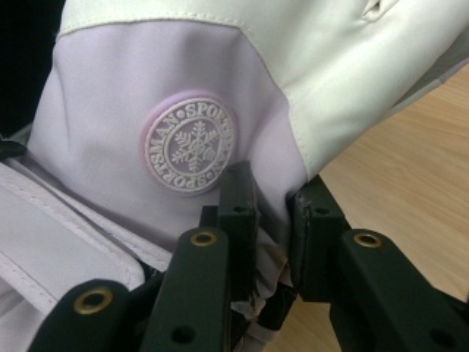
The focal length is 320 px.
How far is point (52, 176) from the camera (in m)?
0.093
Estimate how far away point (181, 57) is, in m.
0.082
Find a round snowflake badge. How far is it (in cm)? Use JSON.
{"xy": [191, 134], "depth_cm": 9.1}
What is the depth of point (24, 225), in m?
0.086
